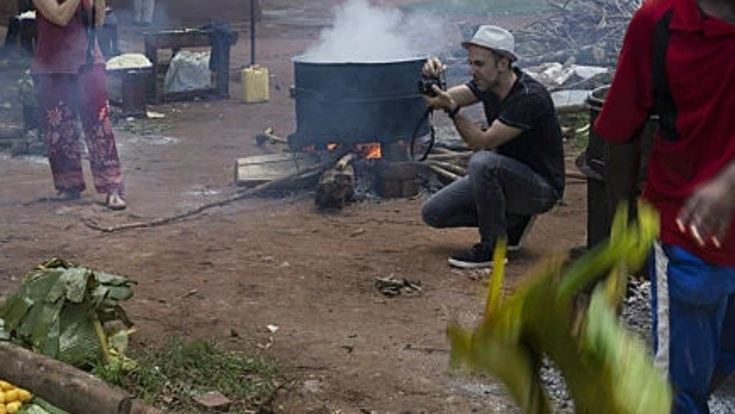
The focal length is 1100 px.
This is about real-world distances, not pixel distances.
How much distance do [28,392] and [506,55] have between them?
3172mm

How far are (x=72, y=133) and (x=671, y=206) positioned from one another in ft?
19.0

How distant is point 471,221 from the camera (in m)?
6.78

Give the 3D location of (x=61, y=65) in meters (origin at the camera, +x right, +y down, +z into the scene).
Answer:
(-2.13, -0.99, 7.62)

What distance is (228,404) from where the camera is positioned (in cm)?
434

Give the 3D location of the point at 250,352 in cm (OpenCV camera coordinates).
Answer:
(-55, 68, 517)

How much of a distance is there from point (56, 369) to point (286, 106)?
9065 mm

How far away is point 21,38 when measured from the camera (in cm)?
1267

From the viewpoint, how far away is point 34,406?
4.40 metres

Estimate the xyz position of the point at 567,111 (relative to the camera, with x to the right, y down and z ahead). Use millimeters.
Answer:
(2015, -967, 11029)

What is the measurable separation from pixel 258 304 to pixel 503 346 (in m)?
4.24

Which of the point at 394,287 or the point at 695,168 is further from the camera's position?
the point at 394,287

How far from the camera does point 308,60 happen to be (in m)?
8.56

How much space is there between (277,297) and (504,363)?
4339 mm

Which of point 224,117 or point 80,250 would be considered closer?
point 80,250

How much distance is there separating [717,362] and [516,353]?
1854mm

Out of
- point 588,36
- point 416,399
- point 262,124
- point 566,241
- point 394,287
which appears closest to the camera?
point 416,399

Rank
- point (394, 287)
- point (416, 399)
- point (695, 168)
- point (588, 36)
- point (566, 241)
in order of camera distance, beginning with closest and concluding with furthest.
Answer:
point (695, 168) → point (416, 399) → point (394, 287) → point (566, 241) → point (588, 36)

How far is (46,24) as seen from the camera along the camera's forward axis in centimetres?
750

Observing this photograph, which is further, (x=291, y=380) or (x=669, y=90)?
(x=291, y=380)

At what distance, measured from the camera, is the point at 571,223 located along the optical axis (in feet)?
25.7

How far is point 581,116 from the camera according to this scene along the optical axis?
1111cm

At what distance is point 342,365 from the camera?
5044 mm
